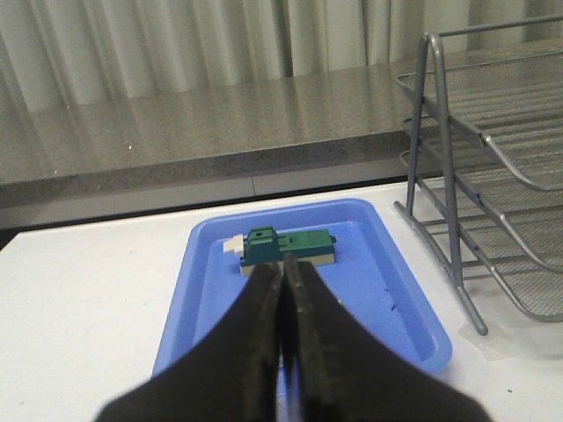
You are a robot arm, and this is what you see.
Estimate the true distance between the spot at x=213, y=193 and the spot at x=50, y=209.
About 27.6 cm.
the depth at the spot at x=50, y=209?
About 73.8 cm.
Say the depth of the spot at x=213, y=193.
About 74.2 cm.
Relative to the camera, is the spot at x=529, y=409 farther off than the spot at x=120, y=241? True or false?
False.
